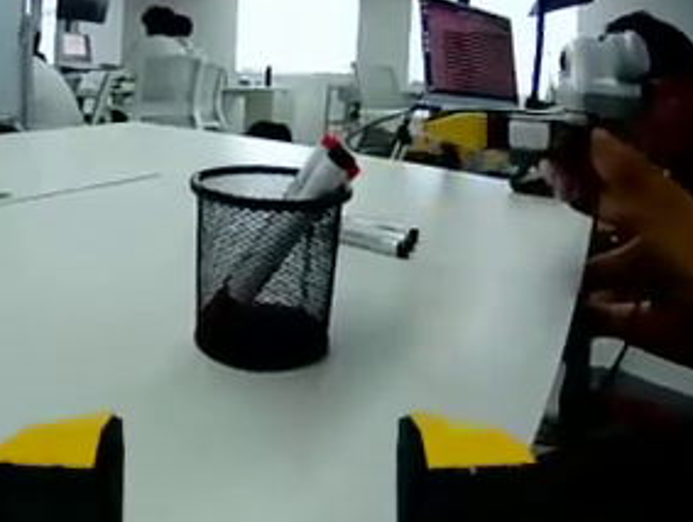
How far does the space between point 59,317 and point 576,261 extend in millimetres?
488

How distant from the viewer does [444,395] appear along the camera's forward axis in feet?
0.914

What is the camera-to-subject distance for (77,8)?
3.022m

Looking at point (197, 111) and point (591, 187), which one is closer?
point (591, 187)

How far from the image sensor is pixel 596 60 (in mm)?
364

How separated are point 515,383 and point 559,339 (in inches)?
3.08

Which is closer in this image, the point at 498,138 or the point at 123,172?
the point at 498,138

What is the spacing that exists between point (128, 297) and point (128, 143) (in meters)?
0.741

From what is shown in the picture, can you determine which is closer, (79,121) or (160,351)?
(160,351)

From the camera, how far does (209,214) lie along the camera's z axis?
0.257m

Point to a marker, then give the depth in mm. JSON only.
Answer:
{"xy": [312, 180], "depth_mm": 266}

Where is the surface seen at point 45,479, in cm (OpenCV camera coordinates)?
(-5.1, 4.1, 7.5)

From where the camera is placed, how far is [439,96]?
3.390ft

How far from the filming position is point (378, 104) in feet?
8.403

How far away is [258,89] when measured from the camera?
4.970 metres

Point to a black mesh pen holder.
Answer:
(268,268)

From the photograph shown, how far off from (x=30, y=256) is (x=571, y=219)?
0.667m

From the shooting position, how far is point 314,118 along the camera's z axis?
5.308m

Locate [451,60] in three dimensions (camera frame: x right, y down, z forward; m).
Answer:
(0.244, -0.429, 1.062)
